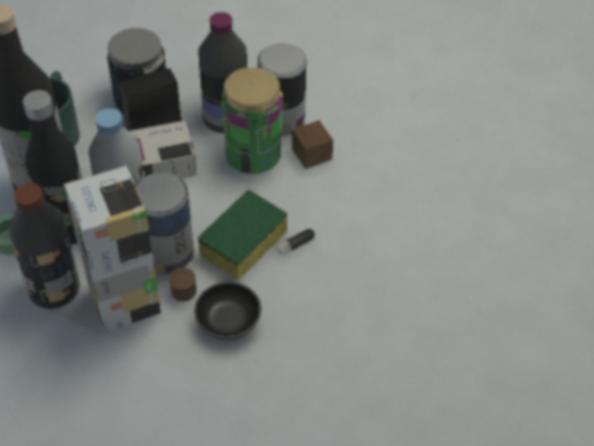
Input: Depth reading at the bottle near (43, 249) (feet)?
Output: The camera is 3.9 feet from the bottle near (43, 249).
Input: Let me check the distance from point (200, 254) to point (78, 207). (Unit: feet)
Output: Best guess: 0.8 feet.
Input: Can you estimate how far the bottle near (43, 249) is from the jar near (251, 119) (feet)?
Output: Roughly 1.0 feet in a straight line.
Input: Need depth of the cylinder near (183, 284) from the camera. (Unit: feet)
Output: I'd say 4.1 feet.
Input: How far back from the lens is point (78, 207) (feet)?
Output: 3.6 feet, roughly.
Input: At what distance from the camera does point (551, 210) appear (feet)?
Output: About 4.5 feet from the camera.
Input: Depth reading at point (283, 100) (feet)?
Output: Roughly 4.5 feet.
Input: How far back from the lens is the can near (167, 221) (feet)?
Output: Looks like 4.0 feet.
